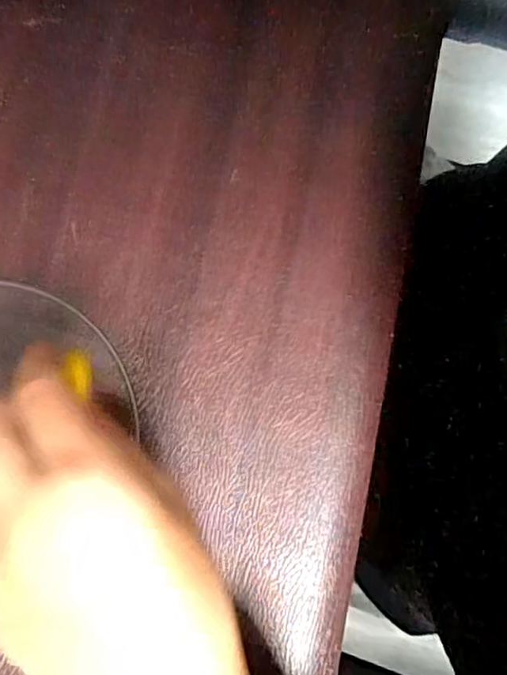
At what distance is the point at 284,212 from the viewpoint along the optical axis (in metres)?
0.311

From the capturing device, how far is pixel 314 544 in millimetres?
295

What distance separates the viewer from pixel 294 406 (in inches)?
11.82

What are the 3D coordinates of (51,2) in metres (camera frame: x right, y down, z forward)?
(-0.116, -0.193, 0.307)

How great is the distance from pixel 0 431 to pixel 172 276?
13.6cm

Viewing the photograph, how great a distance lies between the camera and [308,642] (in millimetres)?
289

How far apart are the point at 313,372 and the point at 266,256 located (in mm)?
65

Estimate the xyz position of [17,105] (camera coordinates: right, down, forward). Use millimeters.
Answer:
(-132, -130, 301)

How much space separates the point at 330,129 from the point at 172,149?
0.293 feet

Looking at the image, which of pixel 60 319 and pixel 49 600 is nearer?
pixel 49 600

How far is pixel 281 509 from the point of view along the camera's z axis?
0.968 ft

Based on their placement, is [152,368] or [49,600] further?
[152,368]

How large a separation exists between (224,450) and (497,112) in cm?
113.4

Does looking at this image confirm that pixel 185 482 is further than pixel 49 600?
Yes

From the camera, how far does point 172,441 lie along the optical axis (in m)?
0.292

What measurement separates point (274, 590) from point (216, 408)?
0.089 m

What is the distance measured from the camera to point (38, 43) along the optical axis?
12.17 inches

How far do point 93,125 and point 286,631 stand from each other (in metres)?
0.276

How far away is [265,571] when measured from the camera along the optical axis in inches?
11.50

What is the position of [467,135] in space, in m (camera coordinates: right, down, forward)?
(0.435, -0.419, 1.218)

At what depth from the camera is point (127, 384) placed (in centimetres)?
29.2
